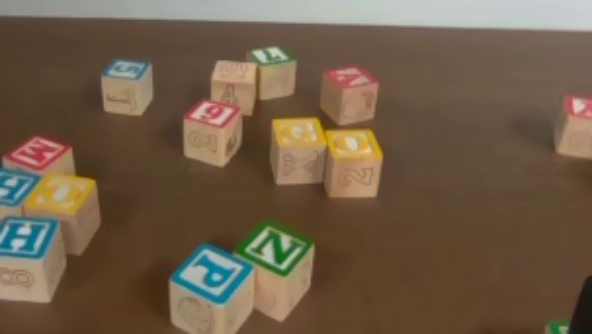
Q1. Out of the surface at <104, 252> and the surface at <292, 190>, which one is the farther away? Return JSON.
A1. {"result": "surface at <292, 190>"}

Q2. The surface at <430, 53> from the surface at <292, 190>, distance in m? Return JSON.
A2. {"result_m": 0.243}

Q3. dist the surface at <104, 252> to the surface at <116, 92> in m? Return JSON.
A3. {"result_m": 0.154}

Q4. From where this photo was taken, how far away is the surface at <430, 53> in m? Return JSON.
A4. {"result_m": 0.576}

